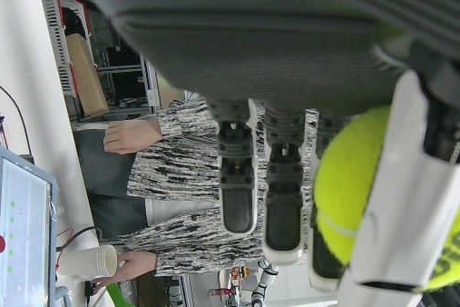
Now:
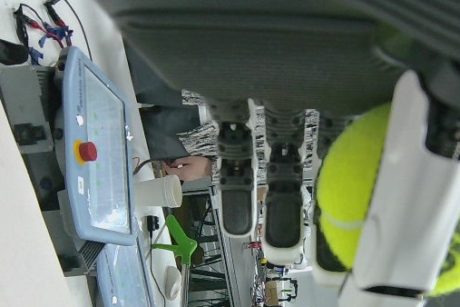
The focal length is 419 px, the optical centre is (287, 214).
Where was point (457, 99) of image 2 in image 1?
on the gripper
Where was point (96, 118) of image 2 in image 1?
[14, 206]
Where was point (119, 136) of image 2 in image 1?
[42, 219]
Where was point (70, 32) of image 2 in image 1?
[1, 118]
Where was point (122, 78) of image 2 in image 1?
[63, 150]
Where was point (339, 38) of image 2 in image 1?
on the gripper
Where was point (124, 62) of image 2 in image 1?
[68, 134]
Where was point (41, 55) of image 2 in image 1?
out of view
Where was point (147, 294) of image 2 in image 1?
out of view
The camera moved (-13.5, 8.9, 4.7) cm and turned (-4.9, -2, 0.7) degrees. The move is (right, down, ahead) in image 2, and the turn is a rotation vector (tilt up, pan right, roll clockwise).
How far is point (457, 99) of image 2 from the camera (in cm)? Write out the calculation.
Match in image 1: it moves with the camera, so can't triangulate
Depth by eye ≈ 7.0 cm
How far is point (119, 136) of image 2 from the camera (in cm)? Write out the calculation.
Match in image 1: (42, 219)
Lens distortion: small
Corrected for the turn = (42, 219) rotated by (4.9, 2, -0.7) degrees = (61, 186)
Disparity in x = 61 - 119 = -58 px
Pixels from centre = 61 - 287 = -226 px
Depth = (focal length * move right - pixels from centre * move ahead) / disparity = (419 * (-13.5) - (-226) * 4.7) / (-58) = (-5656.5 - (-1062.2)) / (-58) = -4594.3 / (-58) = 79.2 cm
